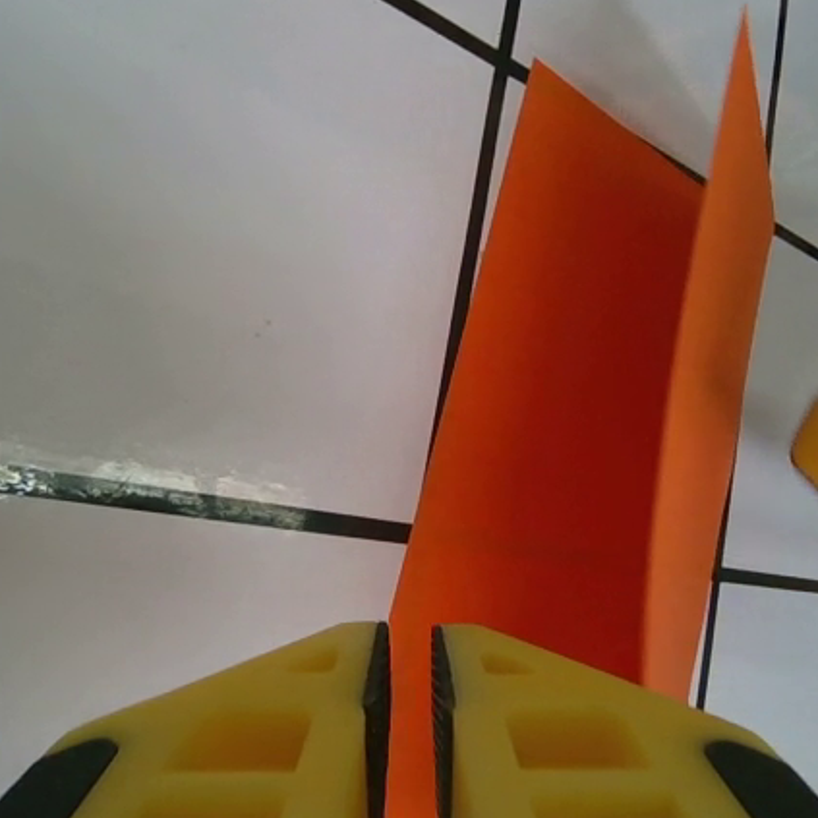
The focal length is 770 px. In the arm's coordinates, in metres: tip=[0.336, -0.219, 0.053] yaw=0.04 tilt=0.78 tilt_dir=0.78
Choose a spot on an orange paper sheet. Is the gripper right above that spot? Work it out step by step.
Orange paper sheet: at (569, 511)
Where the gripper would land: (255, 588)
Error right in the picture ≈ 0.075 m
Error up in the picture ≈ 0.007 m
Picture right, in the arm's axes = (cos(yaw), sin(yaw)) = (cos(0.04), sin(0.04)) = (0.999, 0.040)
Picture up, in the arm's axes = (-sin(yaw), cos(yaw)) = (-0.040, 0.999)
Move = error right × picture right + error up × picture up = 0.075 × (0.999, 0.040) + 0.007 × (-0.040, 0.999) = (0.075, 0.010) m
Target = tip + move = (0.336, -0.219) + (0.075, 0.010) = (0.411, -0.209) m
Length of the move = √(0.075² + 0.010²) = 0.076 m
Lined up (within 0.02 m)? 0.076 ≥ 0.02, so no
